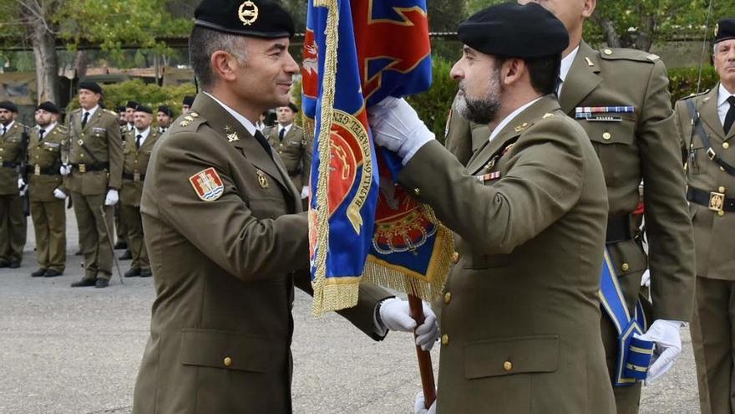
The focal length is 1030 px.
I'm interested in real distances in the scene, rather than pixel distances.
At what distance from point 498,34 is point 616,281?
120 cm

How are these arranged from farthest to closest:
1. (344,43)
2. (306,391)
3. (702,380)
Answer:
(306,391), (702,380), (344,43)

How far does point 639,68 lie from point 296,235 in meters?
1.55

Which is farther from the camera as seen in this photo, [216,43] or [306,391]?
[306,391]

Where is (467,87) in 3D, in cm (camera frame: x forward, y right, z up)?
(280, 27, 32)

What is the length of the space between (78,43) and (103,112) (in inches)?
472

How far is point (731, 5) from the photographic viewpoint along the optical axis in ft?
66.5

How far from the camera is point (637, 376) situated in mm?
3424

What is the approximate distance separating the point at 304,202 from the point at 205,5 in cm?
805

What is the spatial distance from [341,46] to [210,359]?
1.05 meters

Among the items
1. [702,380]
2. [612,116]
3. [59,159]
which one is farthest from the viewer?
[59,159]

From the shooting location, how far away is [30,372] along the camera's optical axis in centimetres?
701

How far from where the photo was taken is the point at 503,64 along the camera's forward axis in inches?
108

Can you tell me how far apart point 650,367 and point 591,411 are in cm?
77

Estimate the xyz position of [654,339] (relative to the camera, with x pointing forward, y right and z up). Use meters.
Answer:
(3.57, 0.99, -0.46)

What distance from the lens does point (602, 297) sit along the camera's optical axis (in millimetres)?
3422

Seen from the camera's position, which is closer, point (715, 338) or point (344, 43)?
point (344, 43)

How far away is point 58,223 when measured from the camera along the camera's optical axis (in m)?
12.2

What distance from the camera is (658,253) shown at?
3.68m

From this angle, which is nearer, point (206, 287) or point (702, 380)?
point (206, 287)

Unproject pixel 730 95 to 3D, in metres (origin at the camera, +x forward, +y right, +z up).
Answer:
(5.67, 1.99, 0.61)

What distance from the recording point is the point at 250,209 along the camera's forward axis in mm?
2973

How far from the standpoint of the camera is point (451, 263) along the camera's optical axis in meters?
2.90
